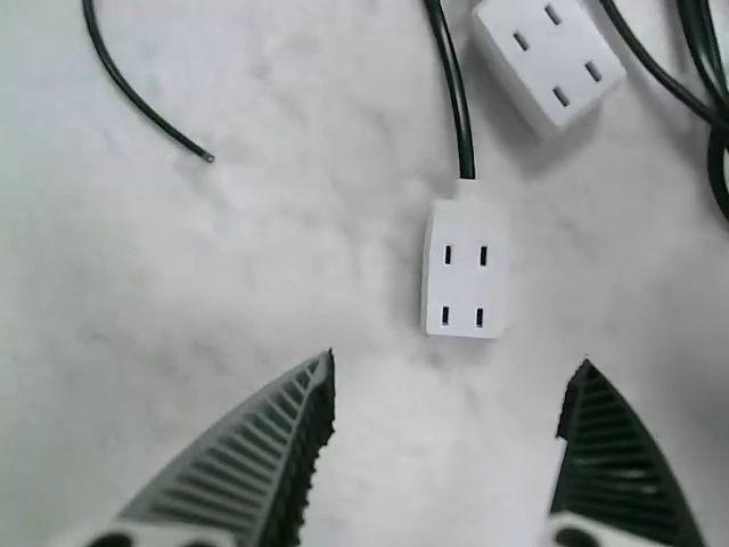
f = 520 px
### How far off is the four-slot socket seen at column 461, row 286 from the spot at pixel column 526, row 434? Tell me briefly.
Close to 2.4 inches.

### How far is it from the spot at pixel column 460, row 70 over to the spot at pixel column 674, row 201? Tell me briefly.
Best guess: 3.3 inches.

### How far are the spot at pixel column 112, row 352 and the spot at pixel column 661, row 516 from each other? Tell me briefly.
7.5 inches

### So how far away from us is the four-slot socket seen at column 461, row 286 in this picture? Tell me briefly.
I'd estimate 7.1 inches.

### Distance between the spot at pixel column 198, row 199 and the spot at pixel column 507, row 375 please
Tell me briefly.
roughly 5.1 inches

